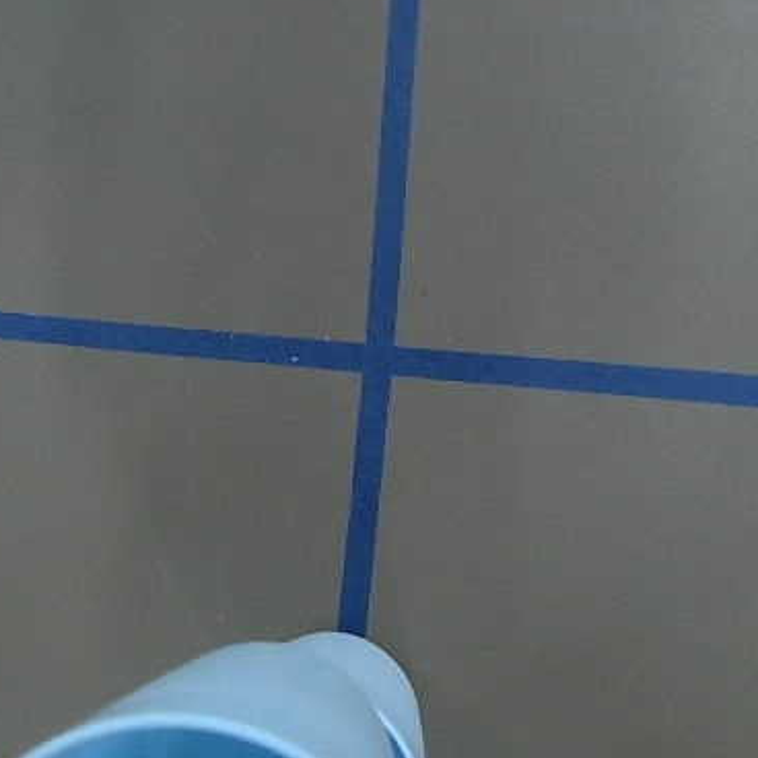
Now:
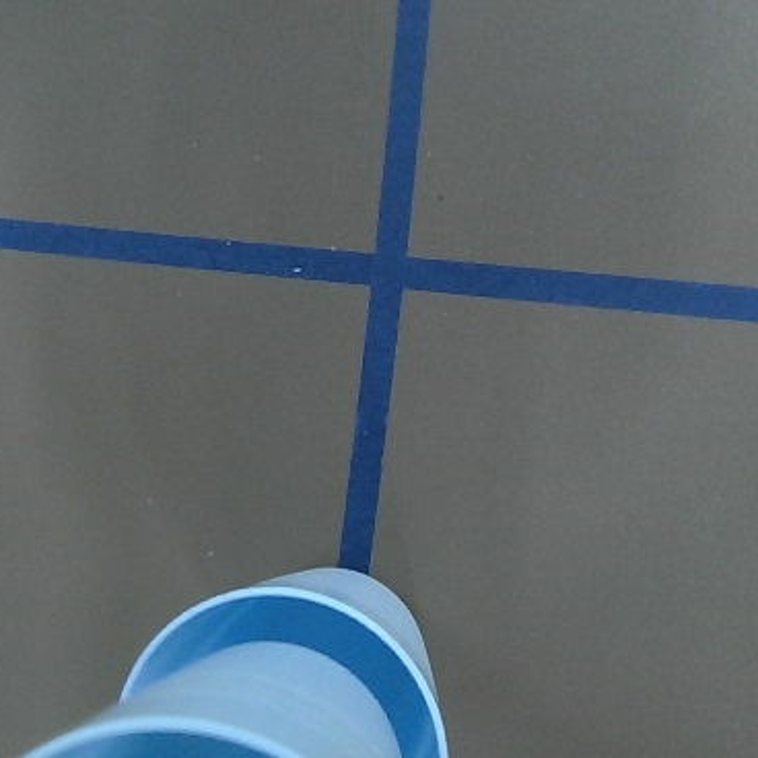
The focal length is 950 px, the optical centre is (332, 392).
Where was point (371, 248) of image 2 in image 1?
[362, 338]
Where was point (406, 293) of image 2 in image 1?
[395, 379]
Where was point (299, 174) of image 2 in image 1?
[295, 271]
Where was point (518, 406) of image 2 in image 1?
[498, 482]
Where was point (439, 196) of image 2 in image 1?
[423, 290]
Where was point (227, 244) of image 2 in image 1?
[231, 335]
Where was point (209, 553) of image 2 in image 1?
[219, 618]
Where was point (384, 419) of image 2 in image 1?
[376, 494]
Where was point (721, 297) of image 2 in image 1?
[682, 380]
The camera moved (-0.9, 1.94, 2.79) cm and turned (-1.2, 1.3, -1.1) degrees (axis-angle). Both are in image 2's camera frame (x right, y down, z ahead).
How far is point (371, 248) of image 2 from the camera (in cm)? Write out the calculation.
Same point in image 1: (362, 338)
Lens distortion: small
Corrected for the turn = (362, 338) rotated by (1.2, -1.3, 1.1) degrees = (342, 318)
Parallax in y = 318 - 248 = 70 px
Pixels from centre = 318 - 392 = -74 px
Depth = (focal length · move down - pixels from centre · move ahead) / parallax = (950 · 1.94 - (-74) · 2.79) / 70 = (1843 - (-206.46)) / 70 = 2049.46 / 70 = 29.3 cm
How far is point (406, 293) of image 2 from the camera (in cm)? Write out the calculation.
Same point in image 1: (395, 379)
Lens distortion: small
Corrected for the turn = (395, 379) rotated by (1.2, -1.3, 1.1) degrees = (374, 360)
Parallax in y = 360 - 293 = 67 px
Pixels from centre = 360 - 392 = -32 px
Depth = (focal length · move down - pixels from centre · move ahead) / parallax = (950 · 1.94 - (-32) · 2.79) / 67 = (1843 - (-89.28)) / 67 = 1932.28 / 67 = 28.8 cm
